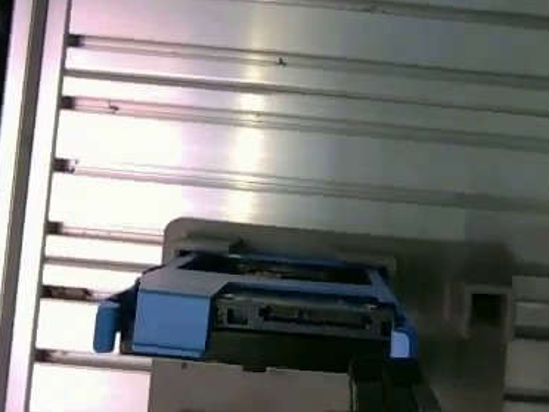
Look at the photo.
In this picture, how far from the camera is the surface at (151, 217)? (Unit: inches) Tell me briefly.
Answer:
Estimated at 15.1 inches.
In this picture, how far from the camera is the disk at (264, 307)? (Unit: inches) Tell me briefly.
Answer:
Estimated at 8.7 inches.
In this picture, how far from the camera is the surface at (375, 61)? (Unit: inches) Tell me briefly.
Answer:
Estimated at 14.4 inches.
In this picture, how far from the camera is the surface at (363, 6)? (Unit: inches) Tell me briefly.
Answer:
Estimated at 14.6 inches.
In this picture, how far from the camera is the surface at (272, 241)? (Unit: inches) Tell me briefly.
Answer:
Estimated at 14.7 inches.
